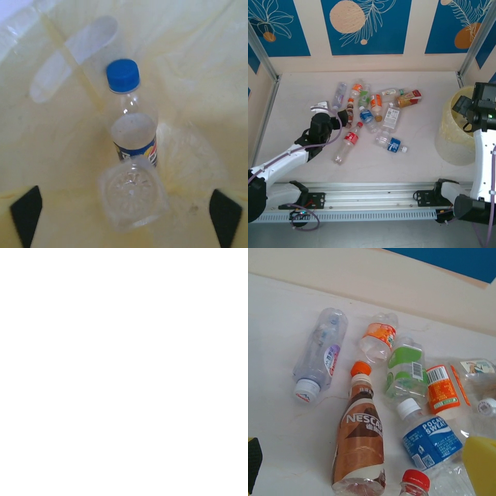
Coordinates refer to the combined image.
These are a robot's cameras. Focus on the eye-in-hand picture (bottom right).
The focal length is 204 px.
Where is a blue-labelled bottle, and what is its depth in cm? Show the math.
Position in the image: (431, 440)
Endpoints: (413, 462), (457, 437)
Span in the image = √((457 - 413)² + (462 - 437)²) = 51 px
Actual span ≈ 6.3 cm
Distance from the camera = focal length · actual span / span in the image = 204 · 6.3 / 51 = 25.2 cm
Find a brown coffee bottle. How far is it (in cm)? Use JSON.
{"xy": [358, 447], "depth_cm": 20.9}
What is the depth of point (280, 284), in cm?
45.1
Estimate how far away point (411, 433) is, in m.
0.257
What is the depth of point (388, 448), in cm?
28.3
